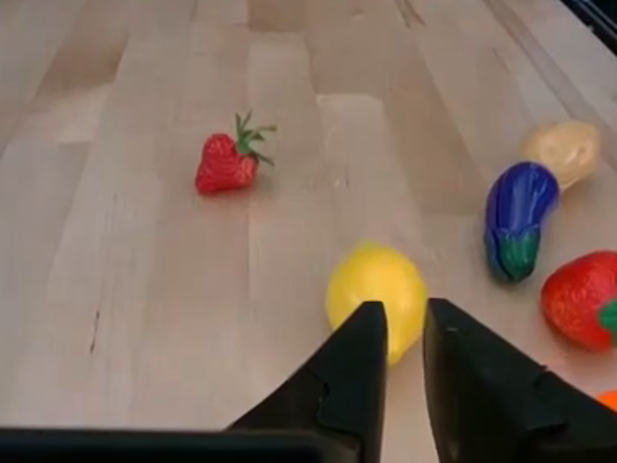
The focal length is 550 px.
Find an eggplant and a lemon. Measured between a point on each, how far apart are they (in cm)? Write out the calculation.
Eggplant: at (522, 199), depth ≈ 28.0 cm
Lemon: at (377, 275), depth ≈ 21.9 cm
Gap in the image plane ≈ 8.5 cm
Depth gap = 28.0 - 21.9 = 6.1 cm
Straight-line distance = sqrt(gap in the image plane^2 + depth gap^2) = sqrt(8.5^2 + 6.1^2) = 10.5 cm
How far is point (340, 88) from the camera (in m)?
0.400
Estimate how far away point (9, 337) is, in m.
0.225
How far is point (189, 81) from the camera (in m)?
0.388
